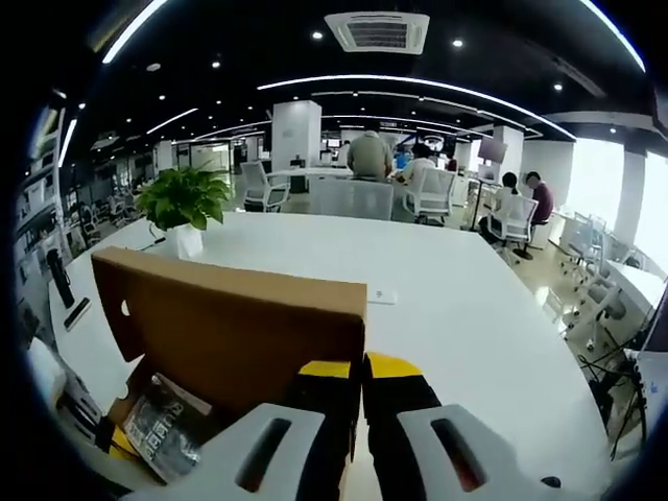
Of the two, point (510, 255) and point (183, 211), the one nearest the camera is point (183, 211).
The segment joining point (496, 236) and point (445, 235) has a length of seven feet.
The 3D distance between point (510, 255) and point (505, 229) comes to two feet.
Relative to the camera, point (505, 229) sits at a depth of seven feet.
